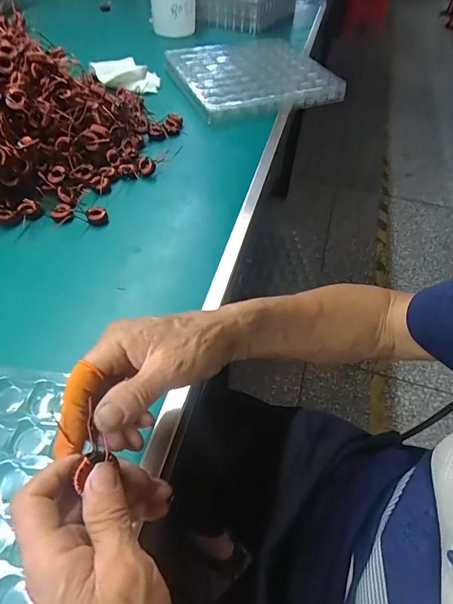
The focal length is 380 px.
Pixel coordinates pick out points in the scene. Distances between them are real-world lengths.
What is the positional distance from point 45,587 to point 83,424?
0.08 meters

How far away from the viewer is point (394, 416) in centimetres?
108.9

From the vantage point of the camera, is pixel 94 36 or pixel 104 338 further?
pixel 94 36

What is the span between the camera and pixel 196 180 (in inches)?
22.07

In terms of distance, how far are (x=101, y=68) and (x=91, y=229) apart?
1.591ft

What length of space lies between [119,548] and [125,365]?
10.5 cm

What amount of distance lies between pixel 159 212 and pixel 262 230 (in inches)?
25.44

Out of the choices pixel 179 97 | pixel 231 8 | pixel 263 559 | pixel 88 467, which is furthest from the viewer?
pixel 231 8

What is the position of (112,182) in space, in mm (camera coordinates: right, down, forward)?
(-167, -175, 550)

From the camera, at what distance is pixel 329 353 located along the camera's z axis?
376 millimetres

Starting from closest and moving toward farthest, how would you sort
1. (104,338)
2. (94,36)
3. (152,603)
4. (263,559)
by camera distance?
(152,603), (104,338), (263,559), (94,36)

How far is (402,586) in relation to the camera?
28.1cm

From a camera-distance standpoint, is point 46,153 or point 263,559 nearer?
point 263,559

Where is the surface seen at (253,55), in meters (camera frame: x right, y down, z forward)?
(0.058, -0.531, 0.812)

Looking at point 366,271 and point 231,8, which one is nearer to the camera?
point 231,8

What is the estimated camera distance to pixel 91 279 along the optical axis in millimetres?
436

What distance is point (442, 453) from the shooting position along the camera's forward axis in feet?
0.91

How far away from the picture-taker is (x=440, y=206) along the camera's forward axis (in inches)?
69.11

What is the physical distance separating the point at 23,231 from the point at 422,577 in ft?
1.77

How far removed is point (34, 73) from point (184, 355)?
47.0 centimetres

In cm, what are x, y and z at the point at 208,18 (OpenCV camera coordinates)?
(-4.7, -72.9, 96.6)

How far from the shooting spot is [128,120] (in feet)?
1.92

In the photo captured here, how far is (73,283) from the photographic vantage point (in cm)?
43.1
